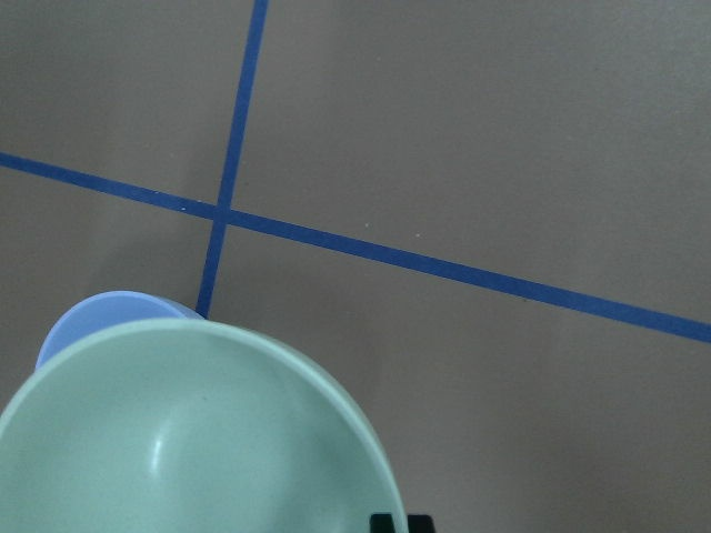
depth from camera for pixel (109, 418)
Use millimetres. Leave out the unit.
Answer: 186
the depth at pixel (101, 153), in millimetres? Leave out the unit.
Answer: 368
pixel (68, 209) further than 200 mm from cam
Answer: yes
